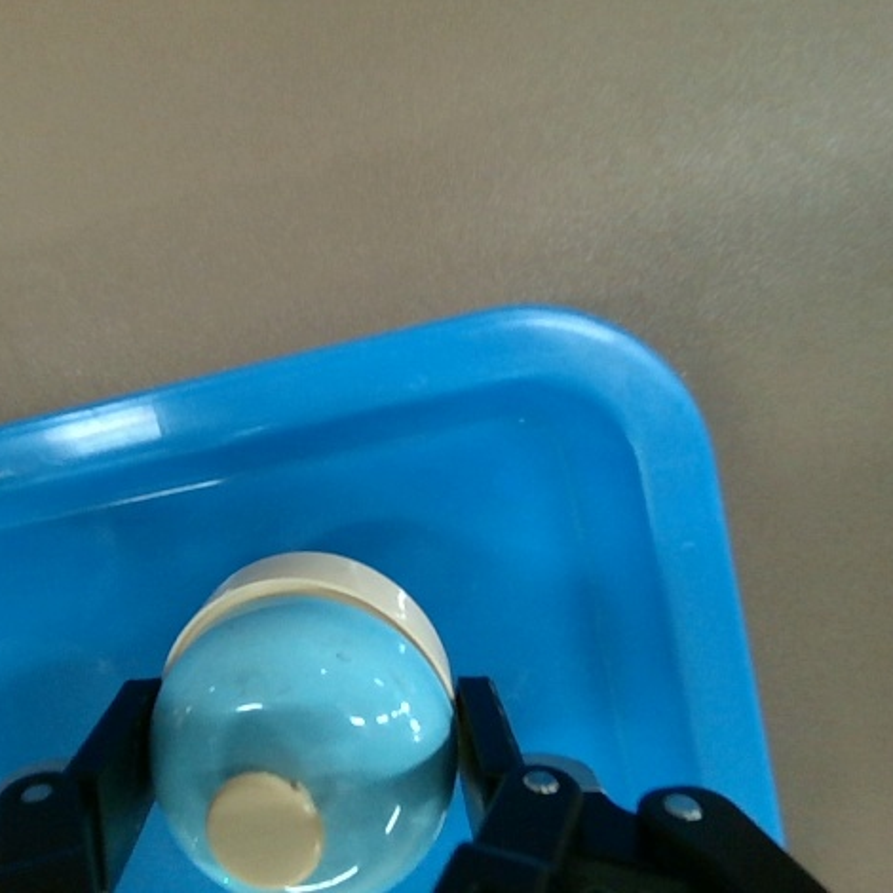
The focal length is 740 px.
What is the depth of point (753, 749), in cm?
14.5
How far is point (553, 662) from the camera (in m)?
0.175
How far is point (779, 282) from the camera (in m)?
0.163
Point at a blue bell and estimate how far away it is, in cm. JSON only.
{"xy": [304, 732], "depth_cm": 12.1}
